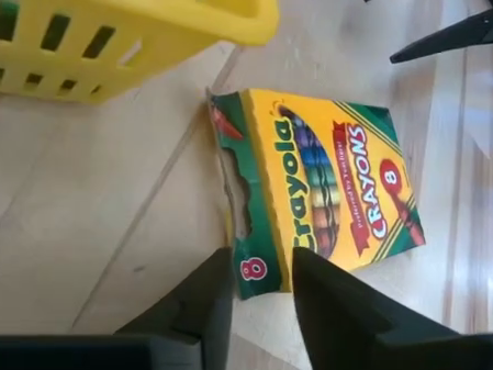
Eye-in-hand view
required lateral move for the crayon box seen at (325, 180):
Right
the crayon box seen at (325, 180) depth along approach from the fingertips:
0.039 meters
